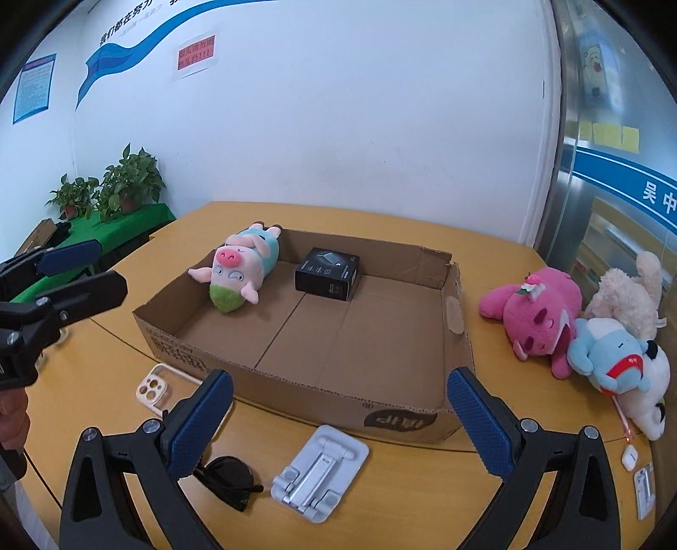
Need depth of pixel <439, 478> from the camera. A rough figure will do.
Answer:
0.22 m
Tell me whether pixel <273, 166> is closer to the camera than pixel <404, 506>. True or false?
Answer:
false
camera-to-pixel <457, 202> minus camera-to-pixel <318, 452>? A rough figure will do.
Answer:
0.57 m
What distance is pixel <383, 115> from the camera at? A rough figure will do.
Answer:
0.70 m
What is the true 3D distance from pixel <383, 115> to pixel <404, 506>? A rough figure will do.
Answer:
0.95 m
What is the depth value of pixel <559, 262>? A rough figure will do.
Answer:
0.68 m
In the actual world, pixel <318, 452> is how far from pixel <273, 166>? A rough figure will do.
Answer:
0.95 m
